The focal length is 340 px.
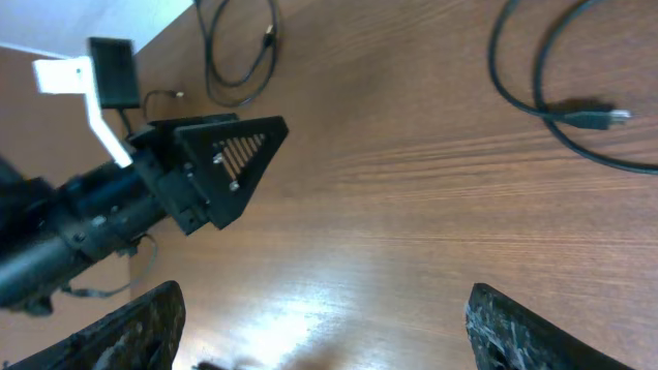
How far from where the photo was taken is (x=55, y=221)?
7.88 inches

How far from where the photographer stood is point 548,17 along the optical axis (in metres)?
0.30

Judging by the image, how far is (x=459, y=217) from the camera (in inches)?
13.91

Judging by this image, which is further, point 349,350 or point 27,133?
point 27,133

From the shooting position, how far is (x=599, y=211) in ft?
0.92

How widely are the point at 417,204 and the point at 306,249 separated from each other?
0.19m

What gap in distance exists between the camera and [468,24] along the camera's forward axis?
0.34m

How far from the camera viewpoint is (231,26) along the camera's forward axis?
0.61 metres

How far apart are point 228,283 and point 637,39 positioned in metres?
0.64

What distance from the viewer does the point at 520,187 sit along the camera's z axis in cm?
31.6

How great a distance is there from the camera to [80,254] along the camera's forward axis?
0.21 metres

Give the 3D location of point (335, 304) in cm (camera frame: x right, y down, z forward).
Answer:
(0.9, 16.4, 46.3)

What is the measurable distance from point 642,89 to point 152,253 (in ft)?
3.04

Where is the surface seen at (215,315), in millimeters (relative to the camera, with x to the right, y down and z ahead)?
(-222, 256, 654)

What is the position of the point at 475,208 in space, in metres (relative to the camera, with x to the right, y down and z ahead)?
(0.149, 0.024, 0.343)

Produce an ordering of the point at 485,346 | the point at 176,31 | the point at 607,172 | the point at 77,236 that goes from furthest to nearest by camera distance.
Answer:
the point at 176,31, the point at 607,172, the point at 77,236, the point at 485,346

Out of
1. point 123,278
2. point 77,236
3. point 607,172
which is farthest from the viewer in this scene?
point 123,278

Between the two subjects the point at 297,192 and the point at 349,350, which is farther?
the point at 297,192

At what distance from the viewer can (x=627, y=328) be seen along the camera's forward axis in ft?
0.89

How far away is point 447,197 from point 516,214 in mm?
68

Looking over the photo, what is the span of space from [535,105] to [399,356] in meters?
0.31

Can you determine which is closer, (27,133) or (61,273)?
(61,273)

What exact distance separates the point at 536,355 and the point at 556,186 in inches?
11.21
